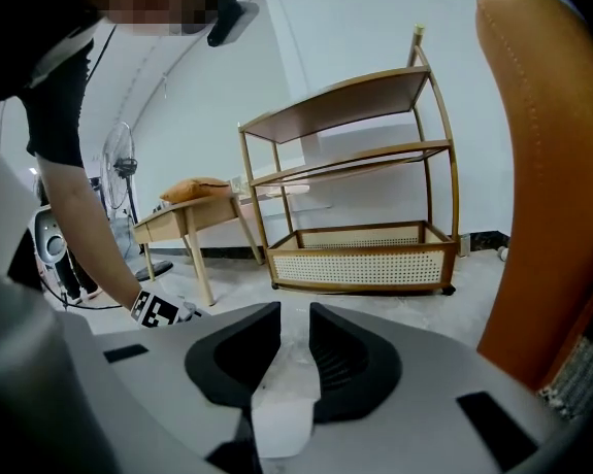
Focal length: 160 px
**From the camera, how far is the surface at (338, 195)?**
67.5 centimetres

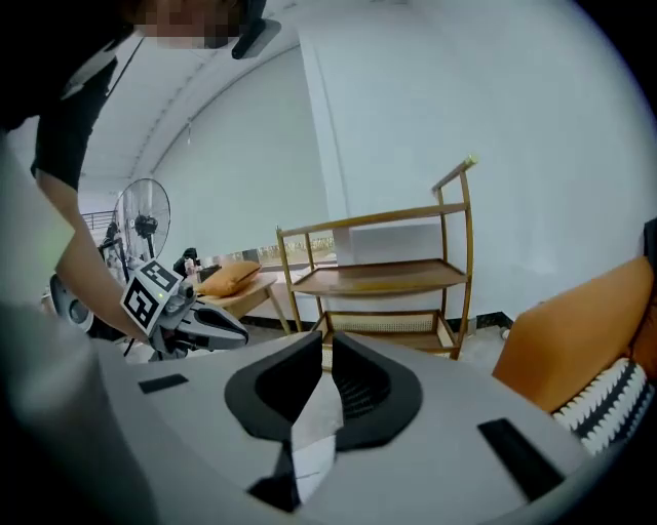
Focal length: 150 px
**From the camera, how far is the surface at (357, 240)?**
73.1 centimetres

